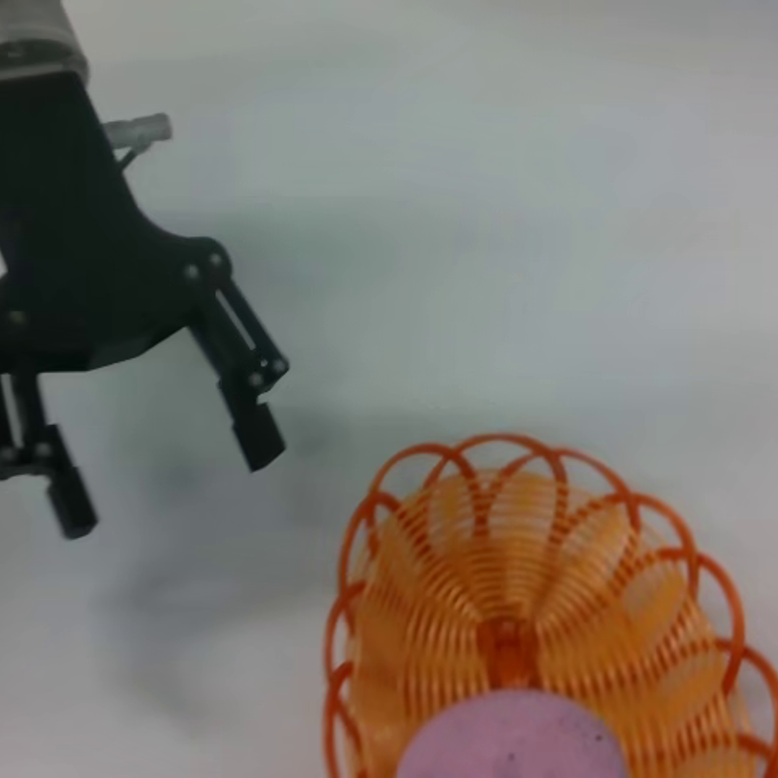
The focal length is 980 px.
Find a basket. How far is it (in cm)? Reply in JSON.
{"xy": [537, 602], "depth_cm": 33.0}
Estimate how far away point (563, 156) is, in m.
0.52
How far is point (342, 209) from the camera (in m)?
0.49
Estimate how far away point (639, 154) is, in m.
0.51
